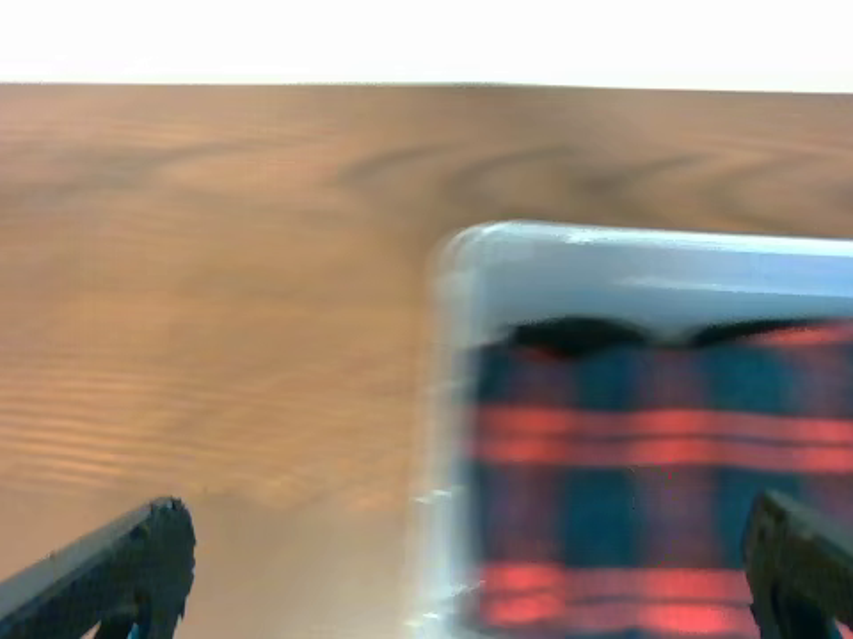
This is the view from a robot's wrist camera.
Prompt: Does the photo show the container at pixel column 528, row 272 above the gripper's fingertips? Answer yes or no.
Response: Yes.

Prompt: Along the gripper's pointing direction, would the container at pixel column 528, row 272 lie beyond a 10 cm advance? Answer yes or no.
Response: Yes.

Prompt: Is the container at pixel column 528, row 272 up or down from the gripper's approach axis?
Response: Down.

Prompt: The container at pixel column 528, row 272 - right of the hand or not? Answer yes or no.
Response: Yes.

